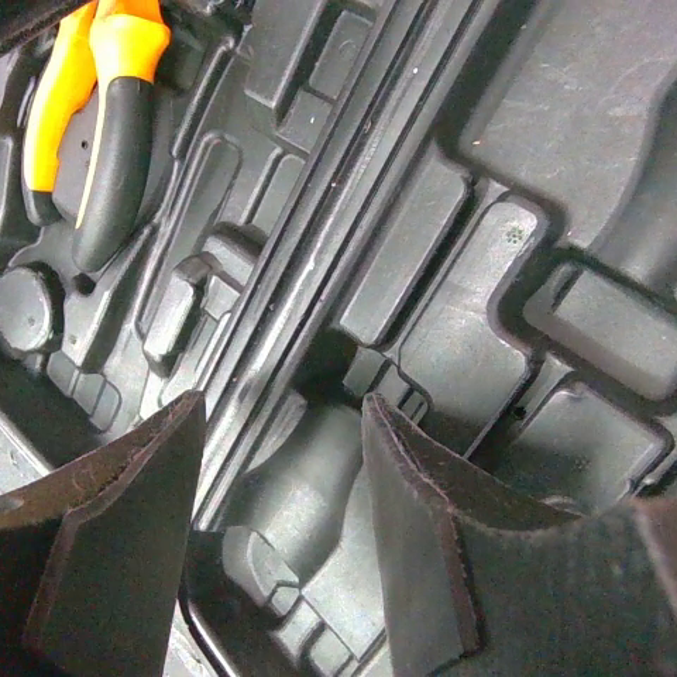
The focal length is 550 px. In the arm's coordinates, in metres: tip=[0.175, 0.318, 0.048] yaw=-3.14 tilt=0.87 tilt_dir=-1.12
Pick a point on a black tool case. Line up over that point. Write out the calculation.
Black tool case: pixel (474, 212)
Spot straight below the gripper: (299, 400)
Gap right in the image ≈ 0.047 m
Gap up in the image ≈ 0.051 m
Image right, in the arm's axes = (cos(yaw), sin(yaw)) = (cos(-3.14), sin(-3.14)) = (-1.000, -0.002)
Image up, in the arm's axes = (-sin(yaw), cos(yaw)) = (0.002, -1.000)
Move = gap right * image right + gap up * image up = 0.047 * (-1.000, -0.002) + 0.051 * (0.002, -1.000) = (-0.047, -0.051) m
New position = tip + move = (0.175, 0.318) + (-0.047, -0.051) = (0.128, 0.267) m
Distance to move = sqrt((-0.047)^2 + (-0.051)^2) = 0.069 m
Lined up already (within 0.02 m)? 0.069 >= 0.02, so no
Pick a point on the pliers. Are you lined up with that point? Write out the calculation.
Pliers: pixel (110, 43)
Spot straight below the gripper: (299, 400)
Gap right in the image ≈ -0.061 m
Gap up in the image ≈ 0.106 m
Image right, in the arm's axes = (cos(yaw), sin(yaw)) = (cos(-3.14), sin(-3.14)) = (-1.000, -0.002)
Image up, in the arm's axes = (-sin(yaw), cos(yaw)) = (0.002, -1.000)
Move = gap right * image right + gap up * image up = -0.061 * (-1.000, -0.002) + 0.106 * (0.002, -1.000) = (0.061, -0.106) m
New position = tip + move = (0.175, 0.318) + (0.061, -0.106) = (0.236, 0.212) m
Distance to move = sqrt(0.061^2 + (-0.106)^2) = 0.122 m
Lined up (within 0.02 m)? 0.122 >= 0.02, so no
